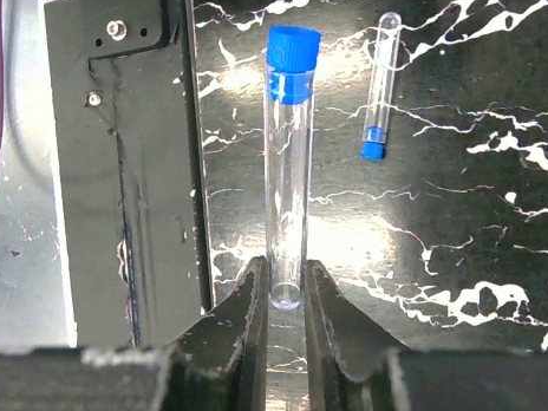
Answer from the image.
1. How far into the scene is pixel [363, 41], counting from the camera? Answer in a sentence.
The z-distance from the camera to pixel [363, 41] is 28.1 centimeters.
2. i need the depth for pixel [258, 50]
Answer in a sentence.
Pixel [258, 50] appears at a camera distance of 30.7 centimeters.
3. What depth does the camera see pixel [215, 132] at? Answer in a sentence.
The image puts pixel [215, 132] at a depth of 32.3 centimeters.
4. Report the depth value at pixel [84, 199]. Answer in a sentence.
The distance from the camera to pixel [84, 199] comes out to 36.5 centimeters.
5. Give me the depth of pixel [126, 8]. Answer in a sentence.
The camera sees pixel [126, 8] at a depth of 33.2 centimeters.
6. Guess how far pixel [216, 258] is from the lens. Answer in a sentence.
The distance from the camera to pixel [216, 258] comes out to 33.0 centimeters.
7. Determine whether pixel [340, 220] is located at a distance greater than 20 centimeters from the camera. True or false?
True.
